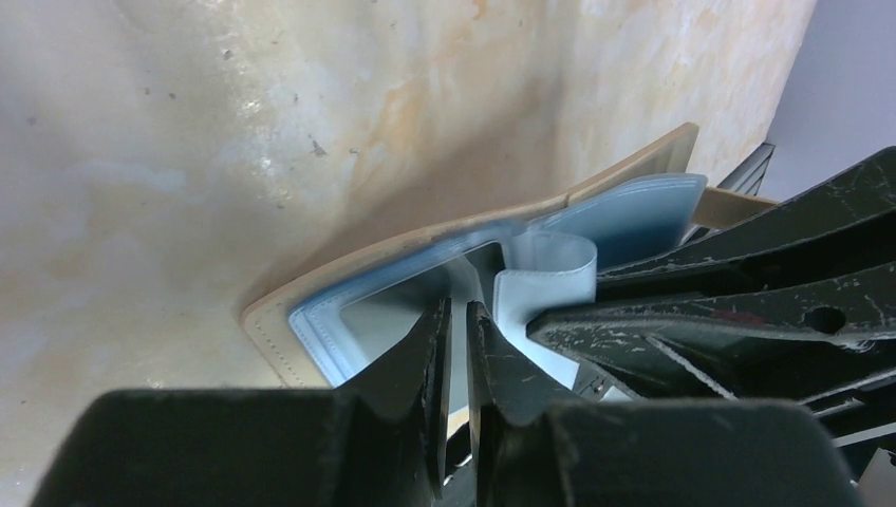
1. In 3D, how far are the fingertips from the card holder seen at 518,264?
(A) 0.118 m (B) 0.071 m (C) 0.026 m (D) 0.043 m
C
